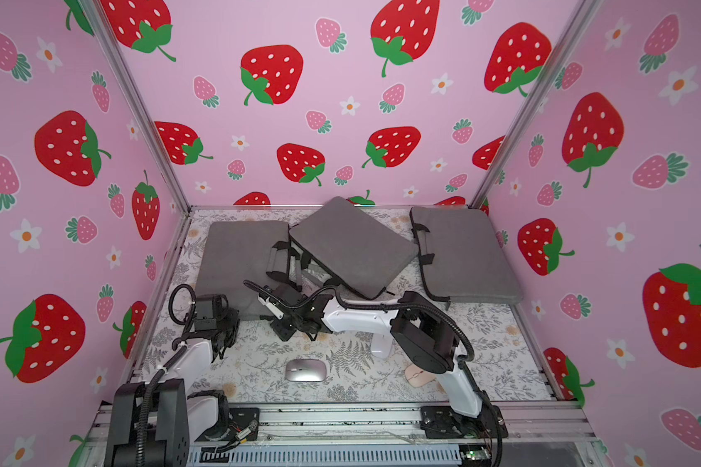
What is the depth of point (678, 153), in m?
0.560
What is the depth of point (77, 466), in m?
0.710
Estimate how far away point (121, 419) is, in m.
0.422
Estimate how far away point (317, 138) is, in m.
1.041
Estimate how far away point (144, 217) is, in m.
0.988
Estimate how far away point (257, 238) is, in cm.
109.4
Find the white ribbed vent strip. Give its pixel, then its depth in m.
(447, 455), 0.718 m
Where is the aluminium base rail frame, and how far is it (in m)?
(285, 425), 0.768 m
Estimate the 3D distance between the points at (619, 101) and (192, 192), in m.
1.296
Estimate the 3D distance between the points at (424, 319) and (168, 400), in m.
0.446
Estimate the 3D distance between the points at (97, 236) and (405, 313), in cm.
76.2
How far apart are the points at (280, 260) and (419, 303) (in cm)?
57.0
